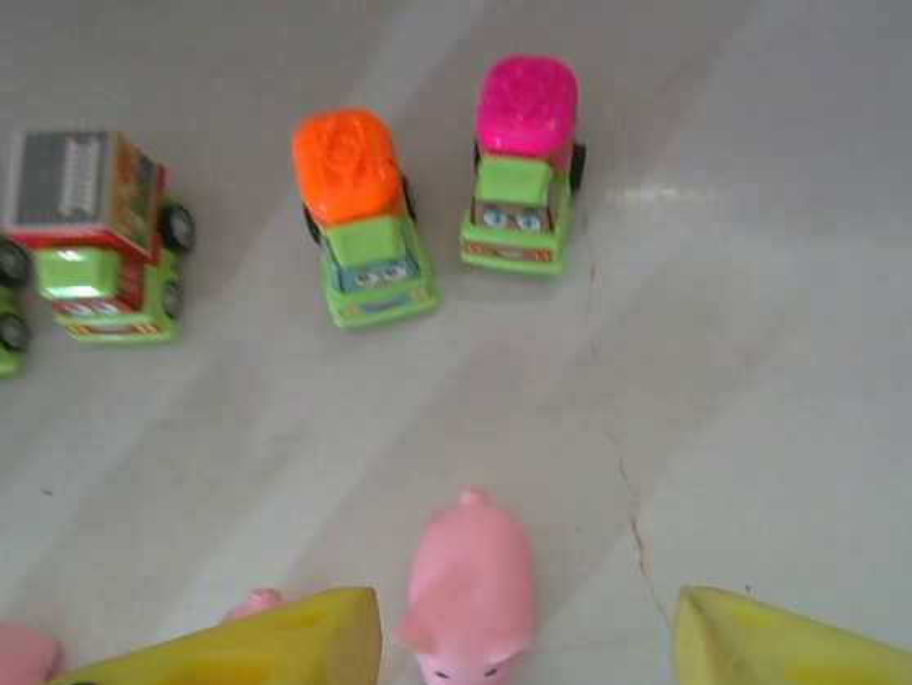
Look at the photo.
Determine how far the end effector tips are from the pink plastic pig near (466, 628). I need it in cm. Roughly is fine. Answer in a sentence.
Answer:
The distance from the fingertips to the pink plastic pig near (466, 628) is 6 cm.
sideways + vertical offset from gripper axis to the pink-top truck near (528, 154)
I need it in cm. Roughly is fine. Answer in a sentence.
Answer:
Centering the claw on the pink-top truck near (528, 154) means moving it 0 cm left and 5 cm up.
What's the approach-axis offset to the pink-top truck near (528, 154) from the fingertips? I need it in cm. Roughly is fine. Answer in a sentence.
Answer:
The approach depth from the fingertips to the pink-top truck near (528, 154) is about 10 cm.
